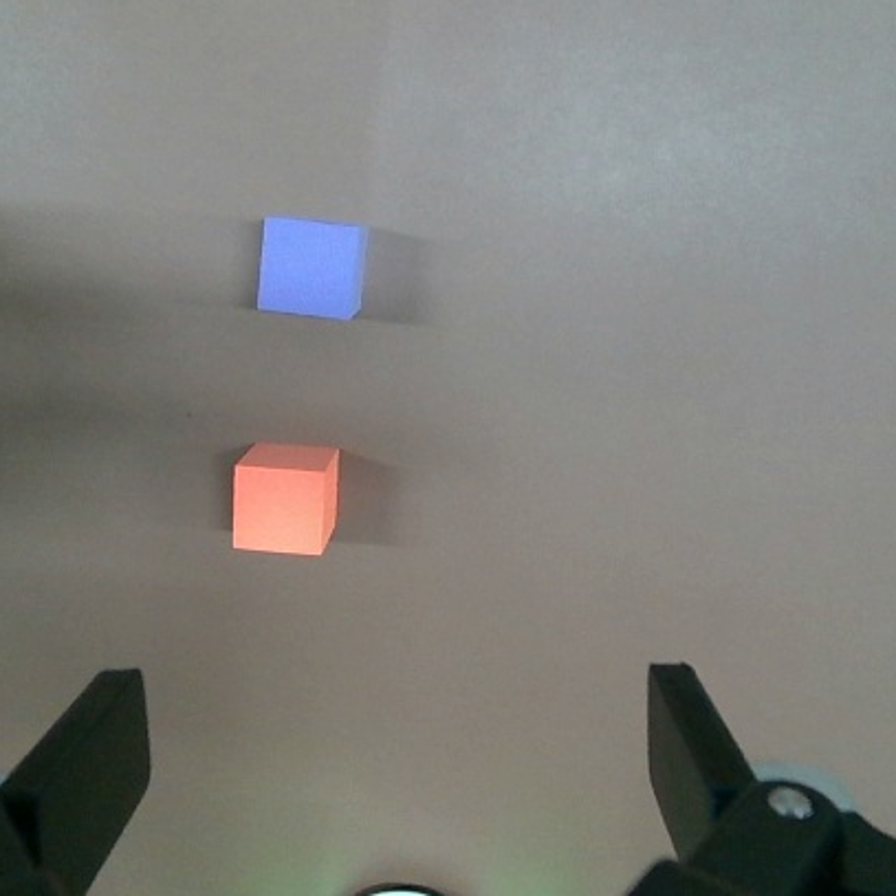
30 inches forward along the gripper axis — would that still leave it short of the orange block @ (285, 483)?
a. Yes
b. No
b. No
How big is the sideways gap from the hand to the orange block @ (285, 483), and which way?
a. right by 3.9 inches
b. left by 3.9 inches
b. left by 3.9 inches
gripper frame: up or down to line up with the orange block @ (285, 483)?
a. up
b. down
b. down
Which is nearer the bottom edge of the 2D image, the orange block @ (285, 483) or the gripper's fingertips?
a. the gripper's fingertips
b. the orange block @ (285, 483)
a. the gripper's fingertips
